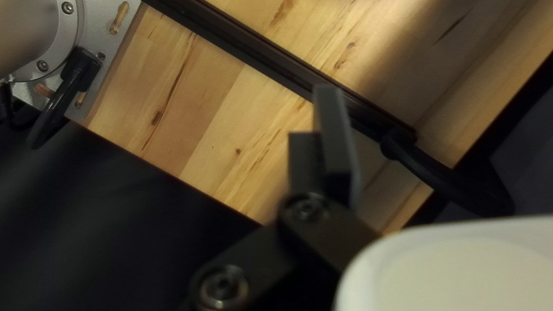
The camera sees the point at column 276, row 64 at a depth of 40 centimeters.
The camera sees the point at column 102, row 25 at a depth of 41 centimeters.
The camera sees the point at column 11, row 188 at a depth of 46 centimeters.
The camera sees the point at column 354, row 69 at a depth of 41 centimeters.
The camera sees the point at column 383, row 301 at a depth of 7 centimeters.
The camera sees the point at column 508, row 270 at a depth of 7 centimeters.
